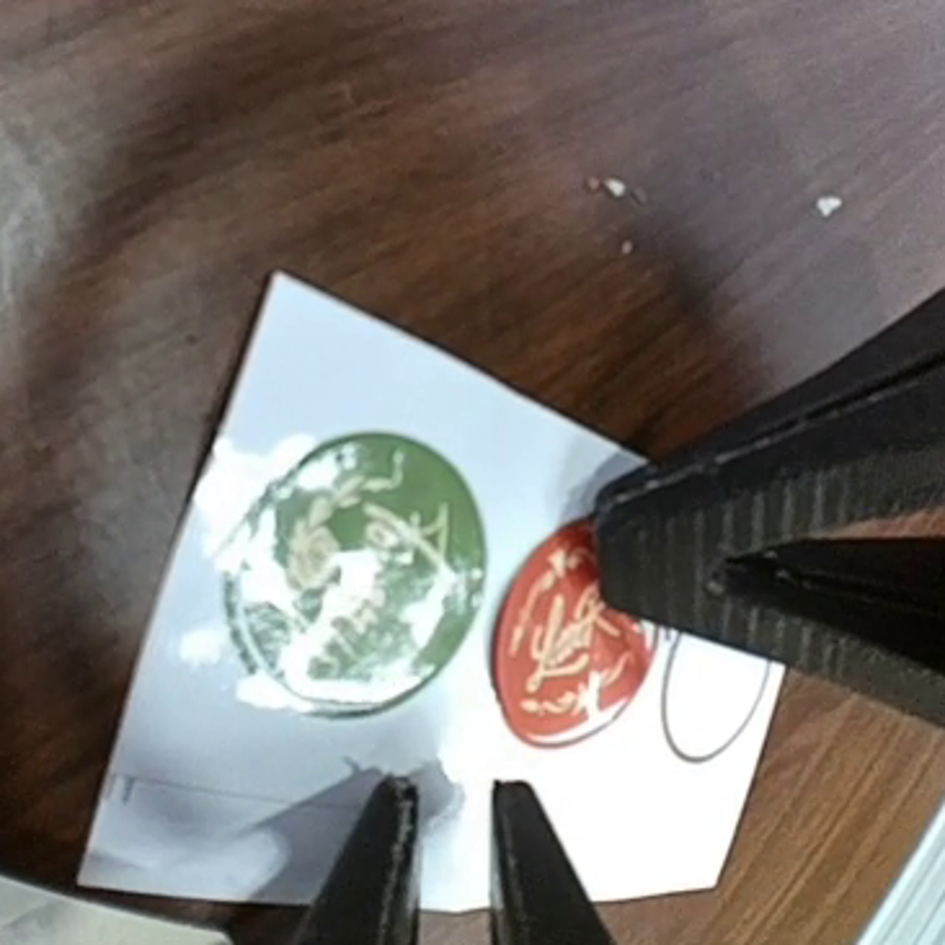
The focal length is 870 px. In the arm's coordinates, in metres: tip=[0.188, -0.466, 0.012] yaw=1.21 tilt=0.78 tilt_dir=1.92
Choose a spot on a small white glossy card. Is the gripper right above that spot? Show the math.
Small white glossy card: at (274, 380)
Spot straight below the gripper: (426, 800)
Error right in the image: about -0.020 m
Error up in the image: about 0.051 m
Image right, in the arm's axes = (cos(yaw), sin(yaw)) = (cos(1.21), sin(1.21)) = (0.353, 0.936)
Image up, in the arm's axes = (-sin(yaw), cos(yaw)) = (-0.936, 0.353)
Move = error right * image right + error up * image up = -0.020 * (0.353, 0.936) + 0.051 * (-0.936, 0.353) = (-0.055, -0.001) m
Target = tip + move = (0.188, -0.466) + (-0.055, -0.001) = (0.133, -0.467) m
Length of the move = sqrt((-0.055)^2 + (-0.001)^2) = 0.055 m
Lined up (within 0.02 m)? 0.055 >= 0.02, so no
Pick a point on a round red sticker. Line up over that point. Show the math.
Round red sticker: at (558, 646)
Spot straight below the gripper: (426, 800)
Error right in the image: about 0.021 m
Error up in the image: about 0.016 m
Image right, in the arm's axes = (cos(yaw), sin(yaw)) = (cos(1.21), sin(1.21)) = (0.353, 0.936)
Image up, in the arm's axes = (-sin(yaw), cos(yaw)) = (-0.936, 0.353)
Move = error right * image right + error up * image up = 0.021 * (0.353, 0.936) + 0.016 * (-0.936, 0.353) = (-0.008, 0.025) m
Target = tip + move = (0.188, -0.466) + (-0.008, 0.025) = (0.180, -0.441) m
Length of the move = sqrt((-0.008)^2 + 0.025^2) = 0.026 m
Lined up already (within 0.02 m)? 0.026 >= 0.02, so no
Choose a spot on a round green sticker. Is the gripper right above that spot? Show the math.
Round green sticker: at (352, 569)
Spot straight below the gripper: (426, 800)
Error right in the image: about -0.010 m
Error up in the image: about 0.030 m
Image right, in the arm's axes = (cos(yaw), sin(yaw)) = (cos(1.21), sin(1.21)) = (0.353, 0.936)
Image up, in the arm's axes = (-sin(yaw), cos(yaw)) = (-0.936, 0.353)
Move = error right * image right + error up * image up = -0.010 * (0.353, 0.936) + 0.030 * (-0.936, 0.353) = (-0.032, 0.001) m
Target = tip + move = (0.188, -0.466) + (-0.032, 0.001) = (0.156, -0.465) m
Length of the move = sqrt((-0.032)^2 + 0.001^2) = 0.032 m
Lined up (within 0.02 m)? 0.032 >= 0.02, so no
